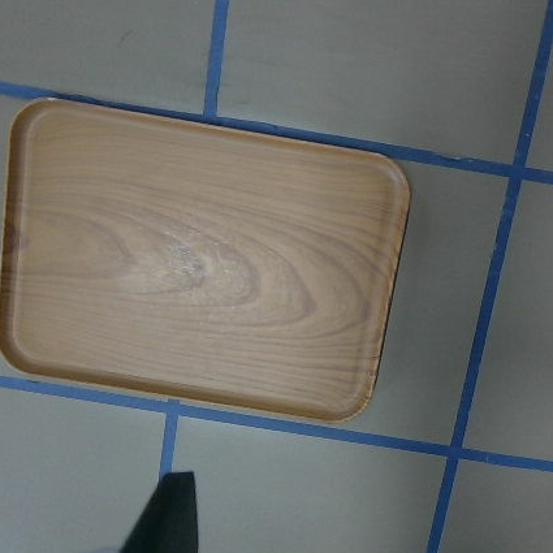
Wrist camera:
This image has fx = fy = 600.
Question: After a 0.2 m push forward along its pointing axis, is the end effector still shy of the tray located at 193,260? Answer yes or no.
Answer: yes

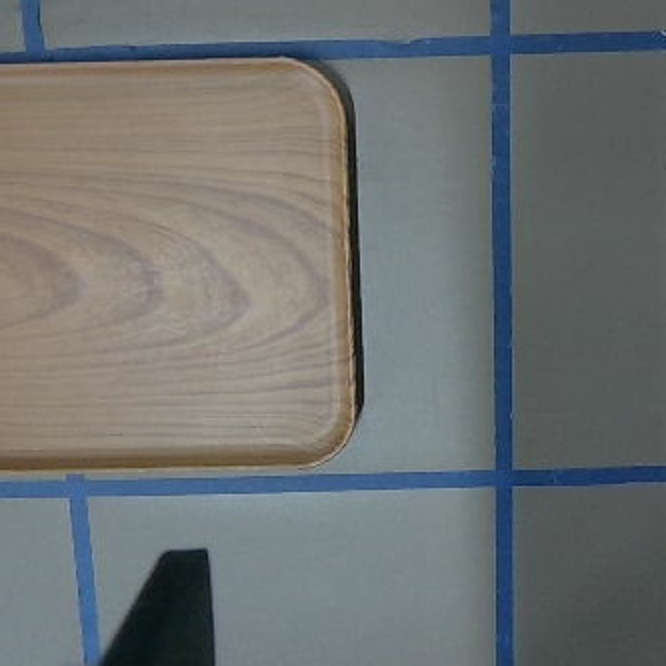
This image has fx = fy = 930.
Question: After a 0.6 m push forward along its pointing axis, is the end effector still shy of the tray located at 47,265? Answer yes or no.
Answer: no

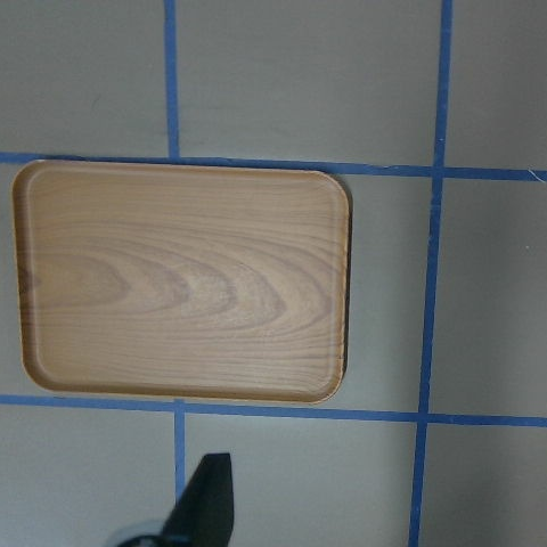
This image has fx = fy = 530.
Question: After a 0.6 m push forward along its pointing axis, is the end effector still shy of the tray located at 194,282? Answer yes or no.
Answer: no

